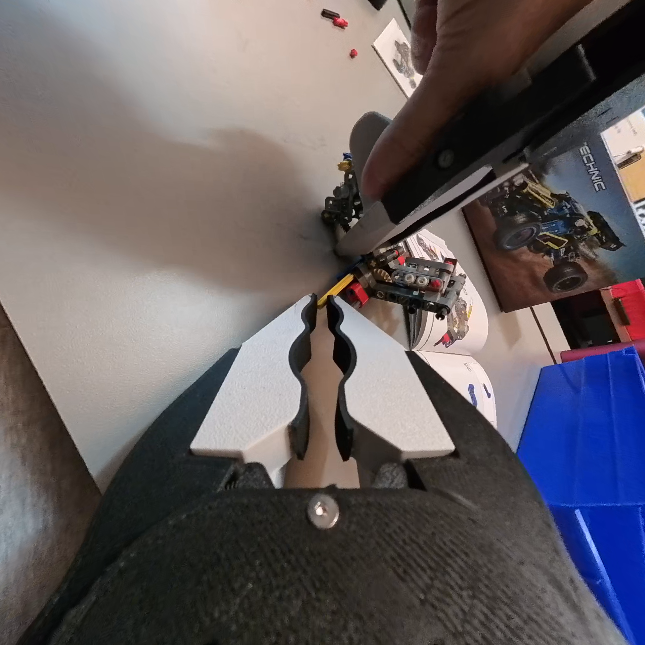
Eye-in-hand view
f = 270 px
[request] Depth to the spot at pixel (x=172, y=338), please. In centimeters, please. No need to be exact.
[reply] 11
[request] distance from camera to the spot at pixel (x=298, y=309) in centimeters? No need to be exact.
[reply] 12
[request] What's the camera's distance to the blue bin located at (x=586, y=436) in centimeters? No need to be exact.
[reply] 26
